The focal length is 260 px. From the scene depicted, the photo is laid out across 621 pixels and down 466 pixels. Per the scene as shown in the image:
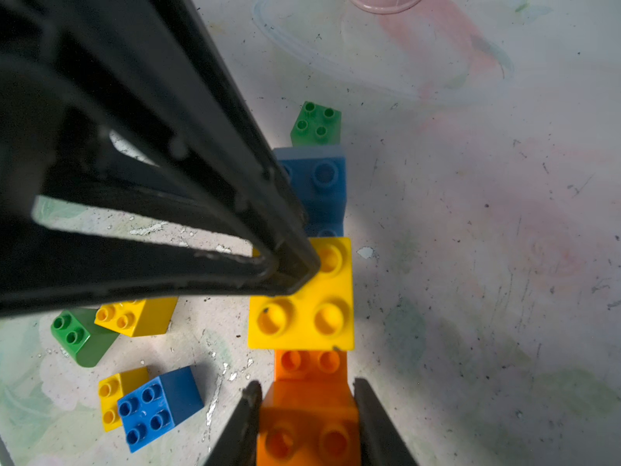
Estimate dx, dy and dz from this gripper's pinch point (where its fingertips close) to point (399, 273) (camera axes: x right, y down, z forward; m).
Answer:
(0.075, -0.022, 0.123)

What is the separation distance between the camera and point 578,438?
0.180 meters

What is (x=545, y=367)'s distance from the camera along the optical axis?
193 mm

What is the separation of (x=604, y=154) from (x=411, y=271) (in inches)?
7.73

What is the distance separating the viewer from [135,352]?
0.684ft

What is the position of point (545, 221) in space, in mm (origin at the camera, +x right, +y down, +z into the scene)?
(194, -9, 223)

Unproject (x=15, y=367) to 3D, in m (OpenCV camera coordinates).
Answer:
(-0.252, 0.107, 0.212)

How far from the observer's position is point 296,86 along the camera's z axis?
10.88 inches

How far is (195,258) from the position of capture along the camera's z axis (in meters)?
0.063

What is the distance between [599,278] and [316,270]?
259mm

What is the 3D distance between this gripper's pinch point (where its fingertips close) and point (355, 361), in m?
0.118

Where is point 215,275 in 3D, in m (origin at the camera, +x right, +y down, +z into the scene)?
(-0.023, 0.010, 0.063)

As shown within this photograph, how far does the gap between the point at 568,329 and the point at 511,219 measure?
85 millimetres

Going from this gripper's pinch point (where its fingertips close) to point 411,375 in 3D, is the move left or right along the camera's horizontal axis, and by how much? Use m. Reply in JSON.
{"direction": "right", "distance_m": 0.077}

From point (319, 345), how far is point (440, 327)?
0.529ft

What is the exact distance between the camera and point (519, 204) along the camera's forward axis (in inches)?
9.00

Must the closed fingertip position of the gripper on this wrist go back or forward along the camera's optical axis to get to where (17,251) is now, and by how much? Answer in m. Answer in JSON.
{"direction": "back", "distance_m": 0.048}

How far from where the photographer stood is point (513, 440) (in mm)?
181

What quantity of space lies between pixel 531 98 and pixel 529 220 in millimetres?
116

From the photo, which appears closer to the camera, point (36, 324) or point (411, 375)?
point (411, 375)

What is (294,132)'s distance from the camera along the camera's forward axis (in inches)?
8.37

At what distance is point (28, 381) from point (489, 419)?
363 mm

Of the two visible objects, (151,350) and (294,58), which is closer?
(151,350)

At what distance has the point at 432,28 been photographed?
28.6 centimetres

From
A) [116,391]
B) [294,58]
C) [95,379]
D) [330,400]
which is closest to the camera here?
[330,400]

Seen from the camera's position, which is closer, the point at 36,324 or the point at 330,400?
the point at 330,400

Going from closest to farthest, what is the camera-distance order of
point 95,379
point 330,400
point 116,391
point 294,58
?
point 330,400 → point 116,391 → point 95,379 → point 294,58
